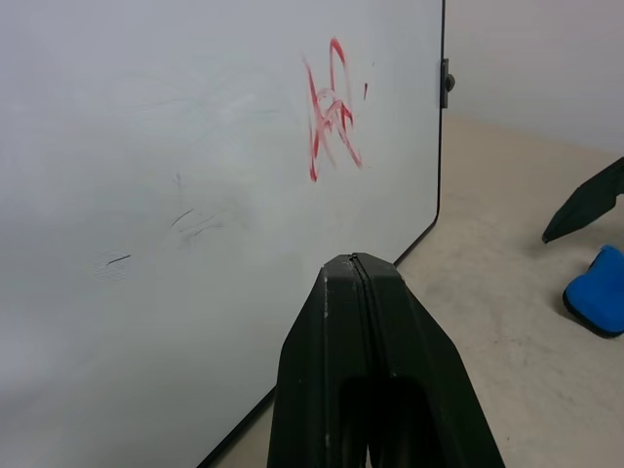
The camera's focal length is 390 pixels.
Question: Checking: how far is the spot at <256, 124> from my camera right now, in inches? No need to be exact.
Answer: 5

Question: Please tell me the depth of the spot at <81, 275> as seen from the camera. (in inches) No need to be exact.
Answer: 4

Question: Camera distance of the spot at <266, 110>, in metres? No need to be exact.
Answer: 0.14

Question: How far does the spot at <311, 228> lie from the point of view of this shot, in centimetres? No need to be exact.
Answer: 17

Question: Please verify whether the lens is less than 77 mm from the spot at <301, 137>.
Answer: No

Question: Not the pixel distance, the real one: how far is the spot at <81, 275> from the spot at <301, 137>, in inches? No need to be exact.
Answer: 4

